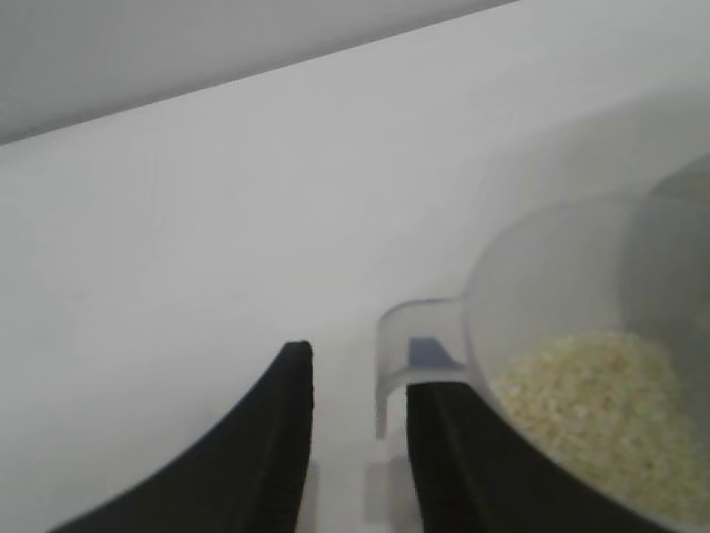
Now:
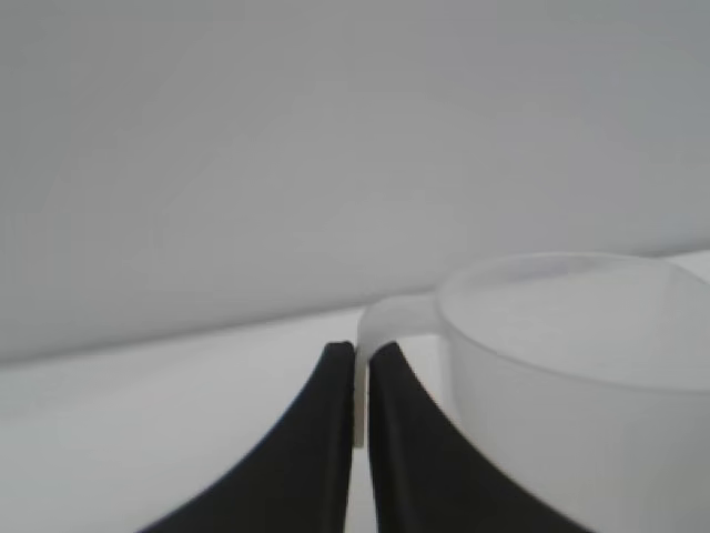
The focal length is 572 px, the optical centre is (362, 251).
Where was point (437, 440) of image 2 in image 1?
on the gripper
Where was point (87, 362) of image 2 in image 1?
out of view
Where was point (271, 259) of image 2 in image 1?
[69, 23]
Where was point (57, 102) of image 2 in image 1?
out of view
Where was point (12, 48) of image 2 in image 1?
out of view
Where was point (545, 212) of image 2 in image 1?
out of view
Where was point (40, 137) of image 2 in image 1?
out of view
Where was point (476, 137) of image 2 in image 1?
out of view
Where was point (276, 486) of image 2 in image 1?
on the gripper
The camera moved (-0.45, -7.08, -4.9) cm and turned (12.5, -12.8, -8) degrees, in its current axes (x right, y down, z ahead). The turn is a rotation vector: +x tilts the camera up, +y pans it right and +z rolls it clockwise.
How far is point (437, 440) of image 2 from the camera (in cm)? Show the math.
Match in image 1: it moves with the camera, so can't triangulate
Estimated depth ≈ 8.3 cm
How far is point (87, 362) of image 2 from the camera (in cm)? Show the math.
Match in image 1: out of view, so can't triangulate
Estimated depth ≈ 40.7 cm
